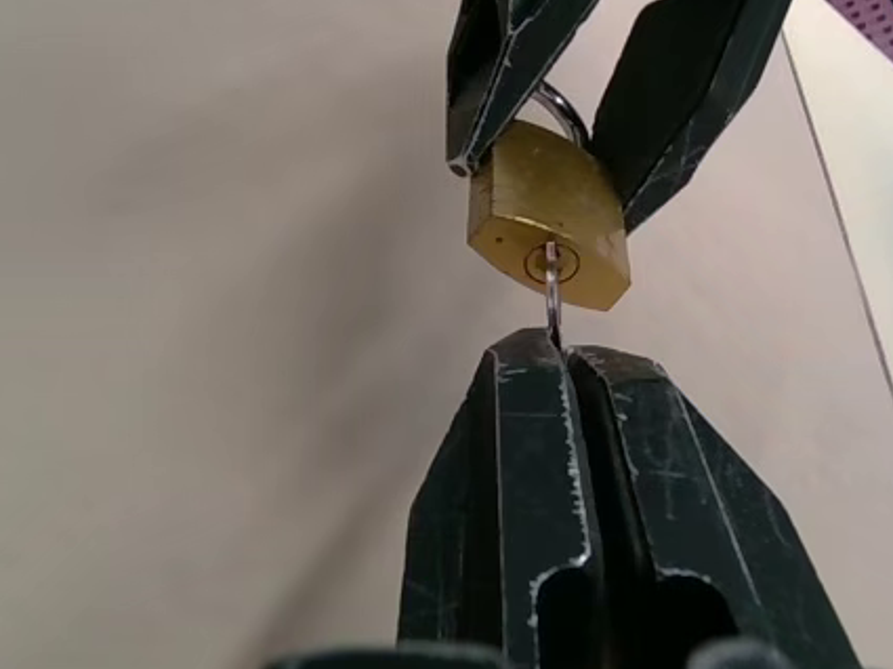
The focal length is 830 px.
The estimated width of the padlock at (538, 188) is 2.7 centimetres.
The distance from the camera to the padlock at (538, 188) is 12.8 centimetres.
